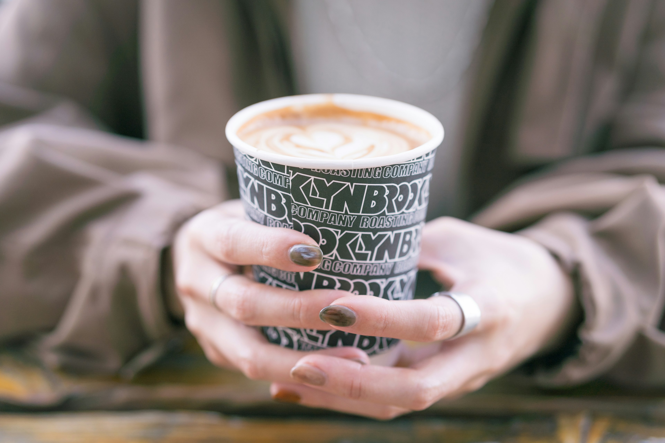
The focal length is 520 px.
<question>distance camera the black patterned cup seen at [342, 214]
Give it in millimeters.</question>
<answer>180 mm.</answer>
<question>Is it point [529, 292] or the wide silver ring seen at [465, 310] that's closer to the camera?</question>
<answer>The wide silver ring seen at [465, 310].</answer>
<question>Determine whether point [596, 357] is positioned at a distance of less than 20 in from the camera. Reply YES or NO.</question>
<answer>YES.</answer>
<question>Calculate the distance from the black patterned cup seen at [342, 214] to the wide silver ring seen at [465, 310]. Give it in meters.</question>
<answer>0.067 m.</answer>
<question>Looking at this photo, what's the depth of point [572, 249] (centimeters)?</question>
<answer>26.4 cm.</answer>
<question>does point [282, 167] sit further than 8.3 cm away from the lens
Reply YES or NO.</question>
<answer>YES.</answer>
